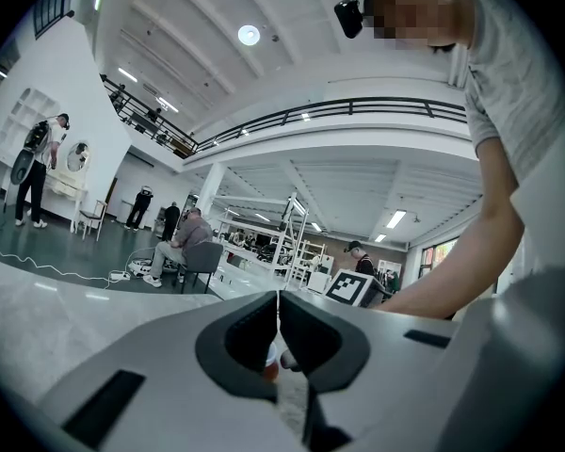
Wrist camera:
So is the spot at pixel (366, 104) further from the camera than 90 centimetres, would you say?
yes
Which is farther away in this picture, the spot at pixel (270, 140) or the spot at pixel (327, 247)?
the spot at pixel (327, 247)
From this vantage point, how far off is the spot at pixel (310, 194)? No need to be exact. Spell it out.
three hundred sixty-two centimetres
Estimate depth: the spot at pixel (254, 114). No need to be exact. Spell it out.
four hundred forty centimetres
For the log: distance between the spot at pixel (327, 247) and the spot at pixel (366, 104)? No need to be exact. Spell it out.
four hundred forty-two centimetres
Could you estimate how far the spot at pixel (197, 178) is from the camera? No need to be exact. Spell it out.
four hundred thirty-three centimetres
